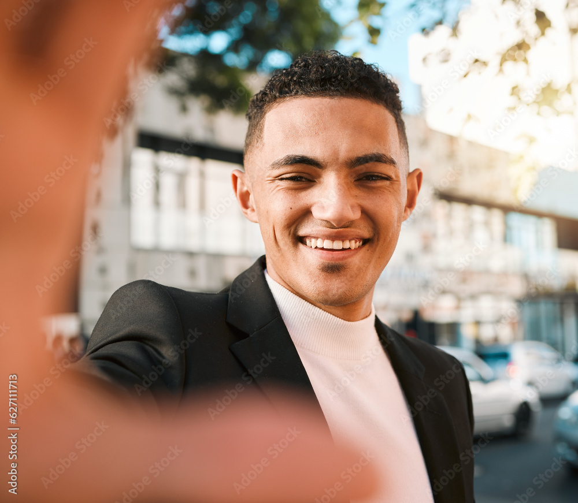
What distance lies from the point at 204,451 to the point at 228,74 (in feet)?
24.4

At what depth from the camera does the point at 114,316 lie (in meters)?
1.21

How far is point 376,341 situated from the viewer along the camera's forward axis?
184 cm

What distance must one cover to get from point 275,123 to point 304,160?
0.18 metres

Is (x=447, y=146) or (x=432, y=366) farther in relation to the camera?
(x=447, y=146)

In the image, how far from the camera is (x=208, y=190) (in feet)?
39.6

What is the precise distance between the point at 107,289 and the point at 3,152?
379 inches

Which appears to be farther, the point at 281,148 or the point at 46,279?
the point at 281,148

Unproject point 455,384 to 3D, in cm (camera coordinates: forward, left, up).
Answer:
(194, -62, -50)

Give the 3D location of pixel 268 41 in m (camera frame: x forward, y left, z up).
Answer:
(6.24, 0.25, 2.52)

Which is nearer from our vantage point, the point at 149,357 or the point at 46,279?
the point at 46,279

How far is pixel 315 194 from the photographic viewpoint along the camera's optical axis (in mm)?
1467

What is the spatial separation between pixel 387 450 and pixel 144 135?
10178mm

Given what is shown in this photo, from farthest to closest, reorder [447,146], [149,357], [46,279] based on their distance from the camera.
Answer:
[447,146] → [149,357] → [46,279]

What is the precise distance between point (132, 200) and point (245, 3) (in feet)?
17.0

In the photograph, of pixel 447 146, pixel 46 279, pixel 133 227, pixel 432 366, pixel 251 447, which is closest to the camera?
pixel 46 279

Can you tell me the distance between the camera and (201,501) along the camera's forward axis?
0.53 metres

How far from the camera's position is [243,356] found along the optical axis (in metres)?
1.34

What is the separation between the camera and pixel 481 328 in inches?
824

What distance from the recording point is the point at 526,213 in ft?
72.9

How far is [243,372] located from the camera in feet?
4.26

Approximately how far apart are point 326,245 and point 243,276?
1.20 feet

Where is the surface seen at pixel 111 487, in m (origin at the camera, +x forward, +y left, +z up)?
(0.47, 0.16, -0.21)
